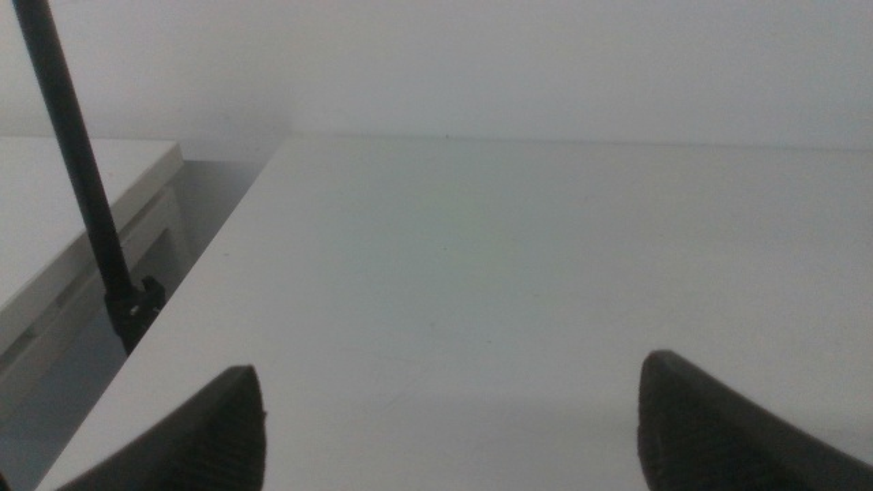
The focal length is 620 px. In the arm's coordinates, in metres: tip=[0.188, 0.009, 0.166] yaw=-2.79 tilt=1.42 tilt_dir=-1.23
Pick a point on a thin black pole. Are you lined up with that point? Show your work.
Thin black pole: pixel (82, 179)
Where the gripper would land if lowered straight down: below the image
Gap right in the image ≈ -0.244 m
Gap up in the image ≈ 0.308 m
Image right, in the arm's axes = (cos(yaw), sin(yaw)) = (cos(-2.79), sin(-2.79)) = (-0.939, -0.344)
Image up, in the arm's axes = (-sin(yaw), cos(yaw)) = (0.344, -0.939)
Move = gap right × image right + gap up × image up = -0.244 × (-0.939, -0.344) + 0.308 × (0.344, -0.939) = (0.335, -0.205) m
Goal = tip + move = (0.188, 0.009) + (0.335, -0.205) = (0.523, -0.196) m
Length of the move = √(0.335² + (-0.205)²) = 0.393 m
Lined up (within 0.02 m)? 0.393 ≥ 0.02, so no
